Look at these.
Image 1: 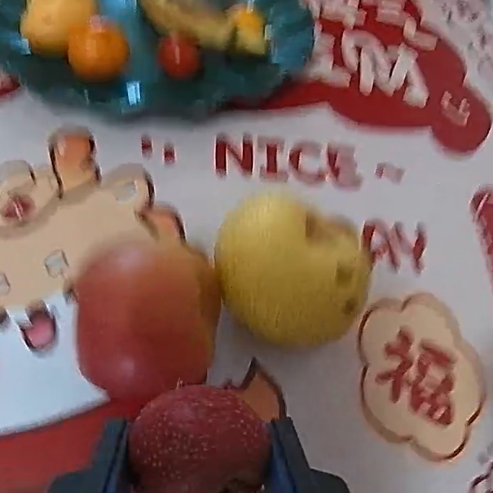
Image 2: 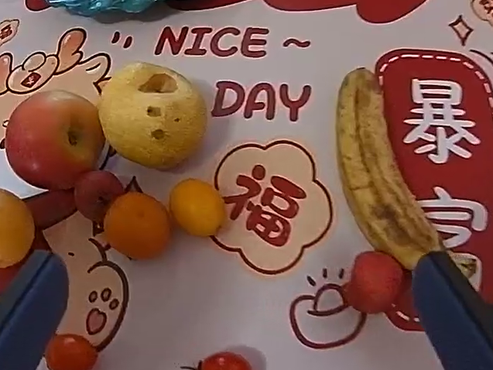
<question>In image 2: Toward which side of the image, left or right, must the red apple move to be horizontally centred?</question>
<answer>right</answer>
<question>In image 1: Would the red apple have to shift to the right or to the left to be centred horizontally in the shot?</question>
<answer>right</answer>
